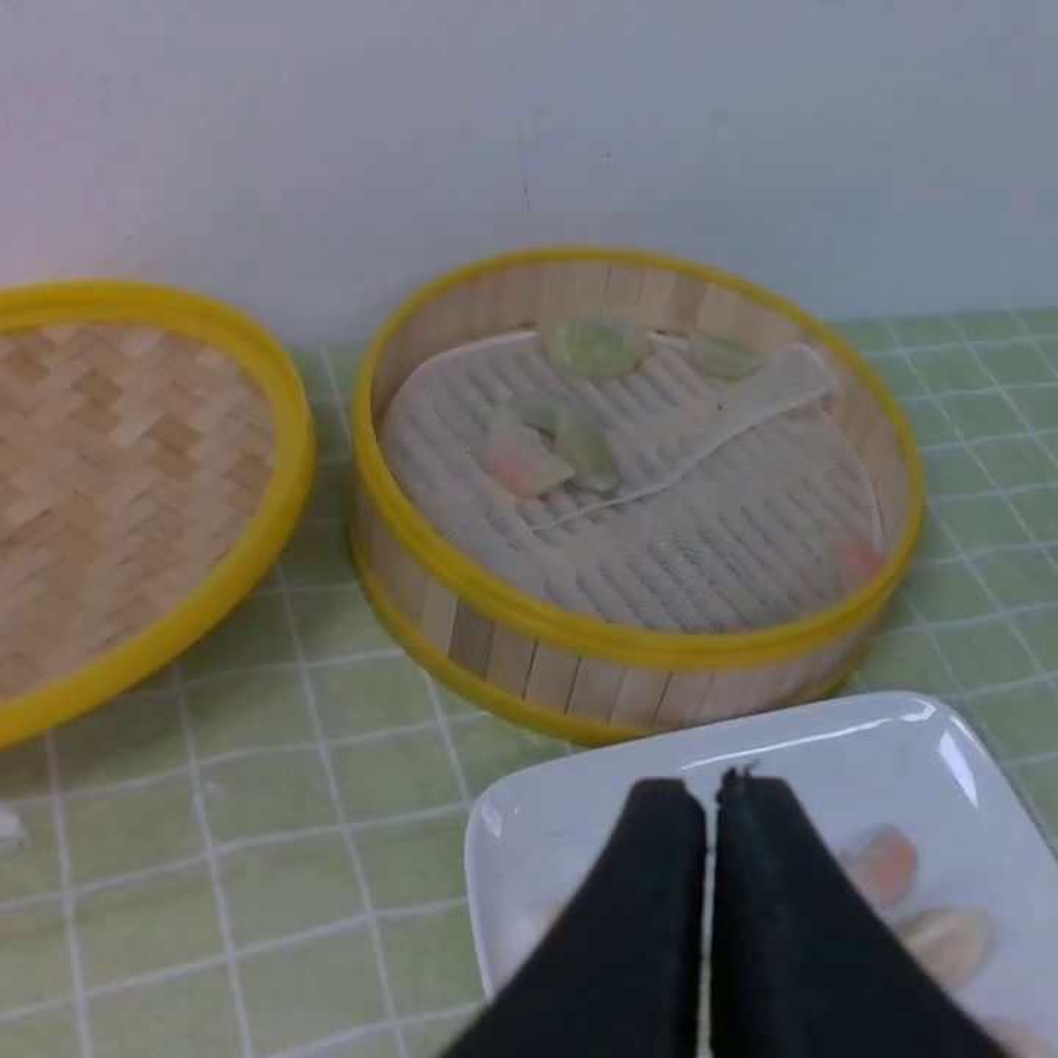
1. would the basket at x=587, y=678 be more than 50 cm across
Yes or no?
no
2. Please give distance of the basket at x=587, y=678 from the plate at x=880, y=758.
A string stretched from the basket at x=587, y=678 to the plate at x=880, y=758 would measure 13.6 cm.
